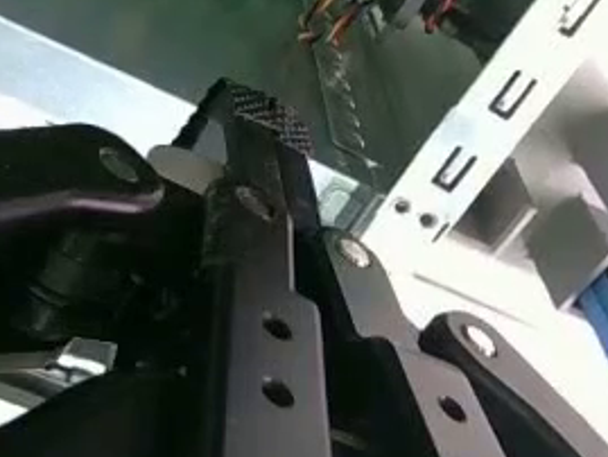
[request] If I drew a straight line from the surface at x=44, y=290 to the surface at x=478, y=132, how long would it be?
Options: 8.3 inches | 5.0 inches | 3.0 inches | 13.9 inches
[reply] 5.0 inches
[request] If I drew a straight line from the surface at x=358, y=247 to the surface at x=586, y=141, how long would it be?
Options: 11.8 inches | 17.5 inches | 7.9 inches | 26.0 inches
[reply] 11.8 inches
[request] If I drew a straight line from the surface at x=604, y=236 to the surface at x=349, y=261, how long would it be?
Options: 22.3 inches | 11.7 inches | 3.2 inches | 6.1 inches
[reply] 11.7 inches
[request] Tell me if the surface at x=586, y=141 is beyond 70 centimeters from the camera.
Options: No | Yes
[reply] No
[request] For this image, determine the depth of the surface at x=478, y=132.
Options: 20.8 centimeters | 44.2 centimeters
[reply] 20.8 centimeters
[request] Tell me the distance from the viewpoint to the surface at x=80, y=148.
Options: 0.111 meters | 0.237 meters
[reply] 0.111 meters
